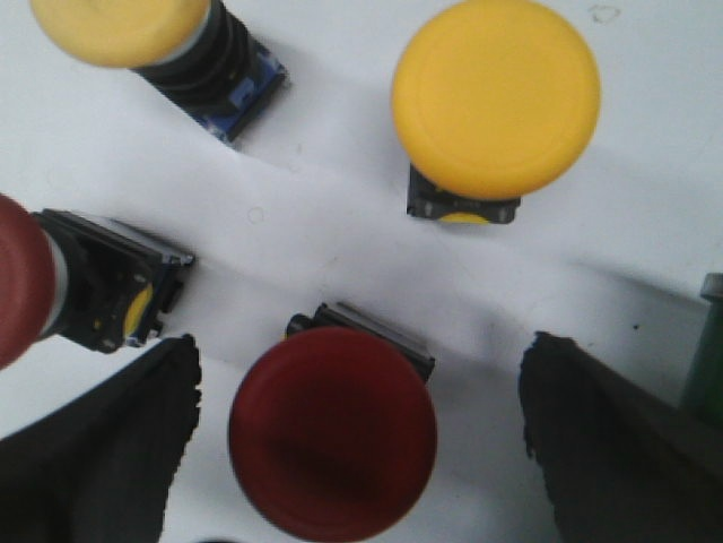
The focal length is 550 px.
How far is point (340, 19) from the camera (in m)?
0.182
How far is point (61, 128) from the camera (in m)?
0.186
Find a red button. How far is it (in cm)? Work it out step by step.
Location: (332, 427)
Edges: (229, 434), (435, 434)
Apparent size = 435 - 229 = 206 px
Real size ≈ 3.8 cm
Distance from the camera = focal length * real size / apparent size = 550 * 3.8 / 206 = 10.1 cm
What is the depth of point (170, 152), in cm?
18.3
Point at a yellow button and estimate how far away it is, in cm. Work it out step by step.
Location: (495, 93)
Edges: (392, 100), (599, 100)
Apparent size = 599 - 392 = 207 px
Real size ≈ 3.7 cm
Distance from the camera = focal length * real size / apparent size = 550 * 3.7 / 207 = 9.8 cm
